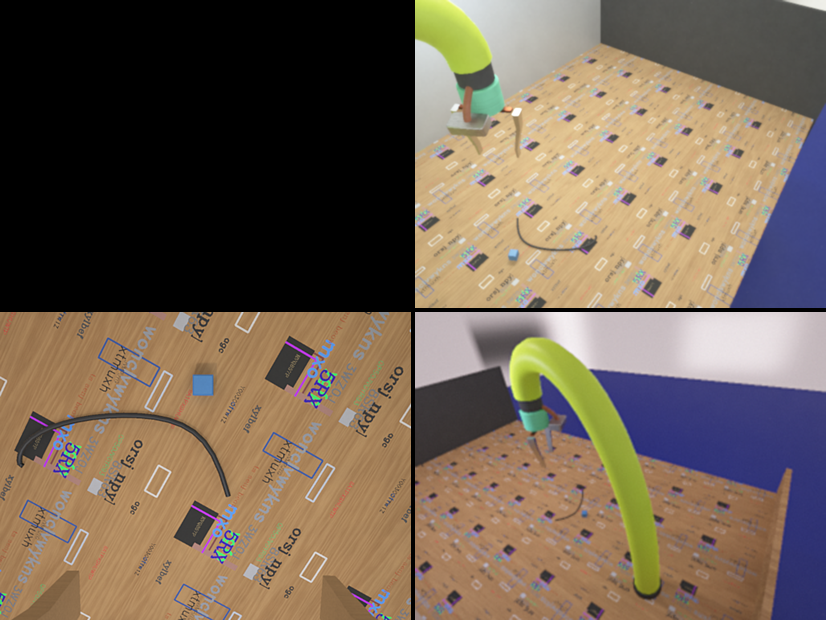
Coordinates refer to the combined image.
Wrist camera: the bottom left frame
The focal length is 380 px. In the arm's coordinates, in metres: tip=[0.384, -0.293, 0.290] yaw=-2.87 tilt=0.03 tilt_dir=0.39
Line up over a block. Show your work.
Block: at (202, 385)
Spot straight below the gripper: (211, 463)
Gap right in the image ≈ -0.011 m
Gap up in the image ≈ 0.086 m
Image right, in the arm's axes = (cos(yaw), sin(yaw)) = (cos(-2.87), sin(-2.87)) = (-0.963, -0.268)
Image up, in the arm's axes = (-sin(yaw), cos(yaw)) = (0.268, -0.963)
Move = gap right * image right + gap up * image up = -0.011 * (-0.963, -0.268) + 0.086 * (0.268, -0.963) = (0.034, -0.080) m
New position = tip + move = (0.384, -0.293) + (0.034, -0.080) = (0.418, -0.373) m
Length of the move = sqrt(0.034^2 + (-0.080)^2) = 0.087 m
Lined up already (within 0.02 m)? 0.087 >= 0.02, so no
